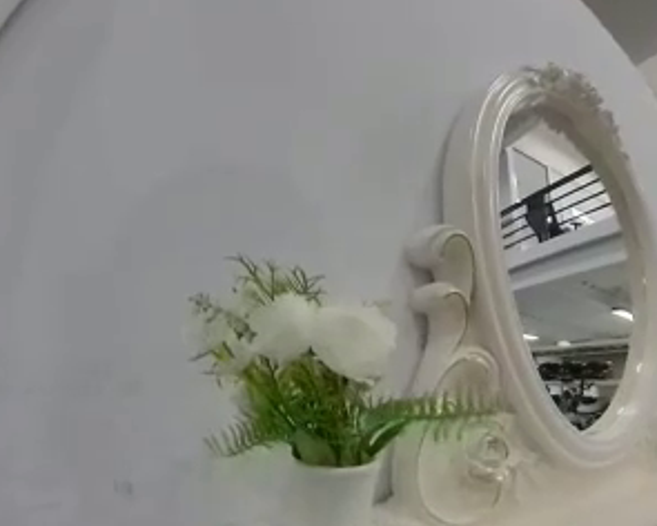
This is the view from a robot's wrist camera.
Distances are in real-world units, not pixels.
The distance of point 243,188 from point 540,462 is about 46.1 cm.
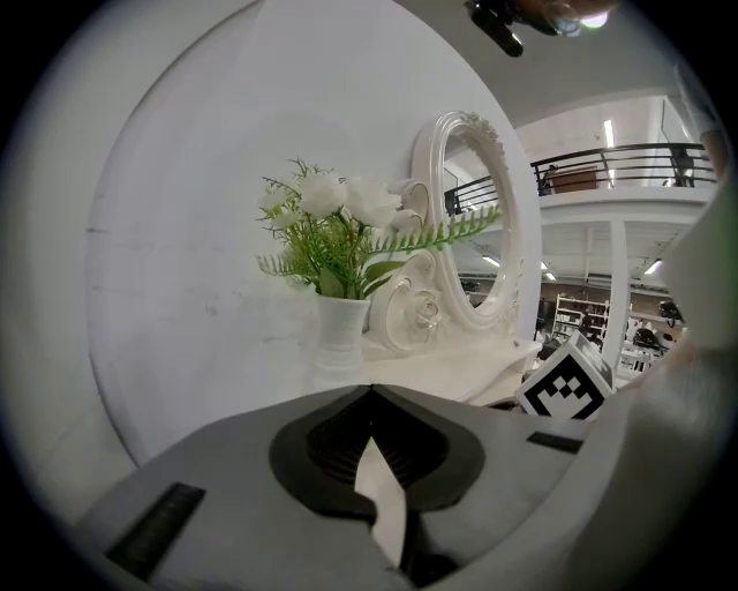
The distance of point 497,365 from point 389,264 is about 32.5 cm.
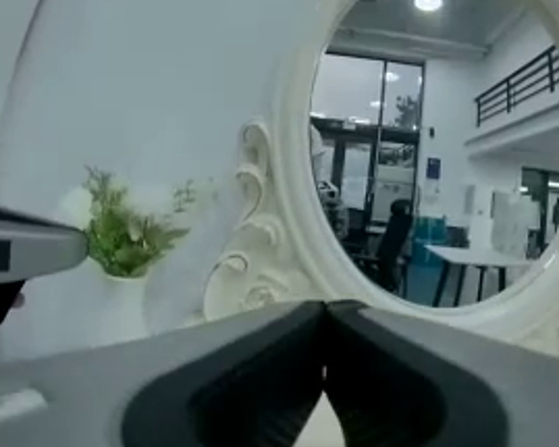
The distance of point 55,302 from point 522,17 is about 99.3 cm.
